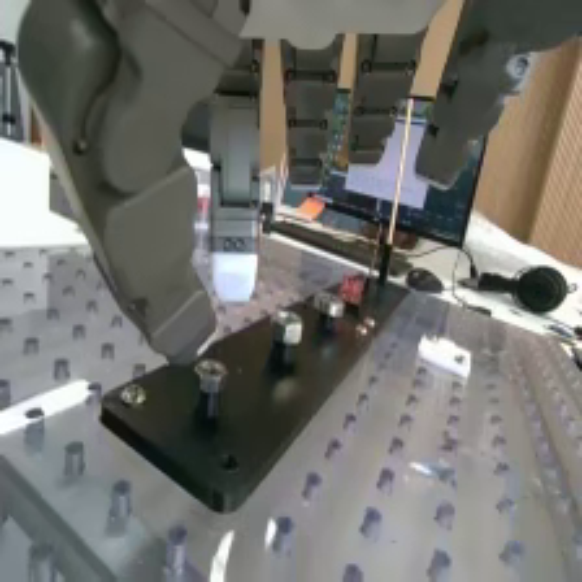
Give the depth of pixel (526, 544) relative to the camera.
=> Approx. 14.0 cm
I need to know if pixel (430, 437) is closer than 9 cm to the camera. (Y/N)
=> N
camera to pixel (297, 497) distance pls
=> Approx. 13.4 cm
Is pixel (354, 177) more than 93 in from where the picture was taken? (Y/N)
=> N
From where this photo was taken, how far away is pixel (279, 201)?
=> Approx. 154.6 cm
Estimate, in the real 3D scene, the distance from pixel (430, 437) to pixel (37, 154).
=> Approx. 35.9 cm
